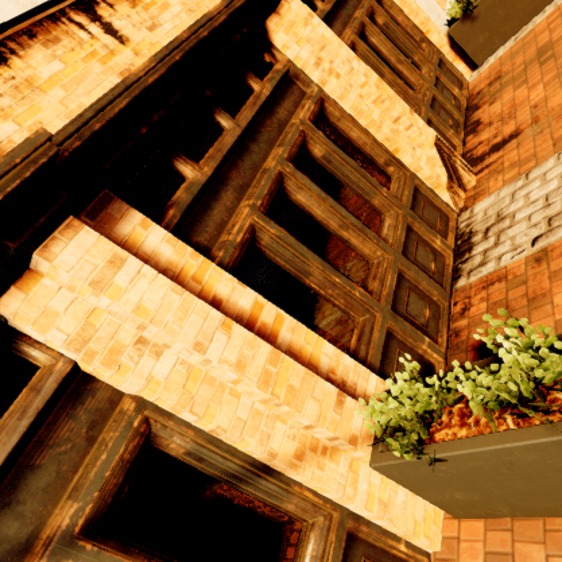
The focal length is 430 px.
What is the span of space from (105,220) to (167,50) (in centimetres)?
144

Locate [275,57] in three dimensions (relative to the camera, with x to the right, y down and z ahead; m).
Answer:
(-0.05, -2.38, 4.62)

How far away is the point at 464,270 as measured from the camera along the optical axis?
446 centimetres

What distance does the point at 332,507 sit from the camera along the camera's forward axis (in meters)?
2.73

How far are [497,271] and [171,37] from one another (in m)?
3.55

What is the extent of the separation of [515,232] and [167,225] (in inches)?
129

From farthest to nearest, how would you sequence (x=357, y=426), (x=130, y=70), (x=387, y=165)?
(x=387, y=165)
(x=130, y=70)
(x=357, y=426)

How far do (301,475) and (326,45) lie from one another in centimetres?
434

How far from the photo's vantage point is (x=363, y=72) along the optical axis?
4.89 m

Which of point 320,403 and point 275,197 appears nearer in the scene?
point 320,403

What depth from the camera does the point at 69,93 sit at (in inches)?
110

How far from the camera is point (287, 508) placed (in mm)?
2680

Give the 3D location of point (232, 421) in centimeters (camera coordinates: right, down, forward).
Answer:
(-27, 80, 247)

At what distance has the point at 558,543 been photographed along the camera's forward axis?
7.62 feet

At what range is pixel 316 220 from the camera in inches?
159

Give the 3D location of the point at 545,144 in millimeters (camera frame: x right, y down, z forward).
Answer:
(2896, -1488, 4605)

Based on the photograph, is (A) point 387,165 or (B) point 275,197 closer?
(B) point 275,197

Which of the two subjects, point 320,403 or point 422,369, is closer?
point 320,403

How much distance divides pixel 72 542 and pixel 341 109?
4534 mm

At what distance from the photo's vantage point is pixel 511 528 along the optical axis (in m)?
2.58

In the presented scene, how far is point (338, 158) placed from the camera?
446 centimetres

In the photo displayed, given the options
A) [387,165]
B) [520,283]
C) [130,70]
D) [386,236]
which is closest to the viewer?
[130,70]

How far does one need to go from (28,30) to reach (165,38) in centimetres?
102
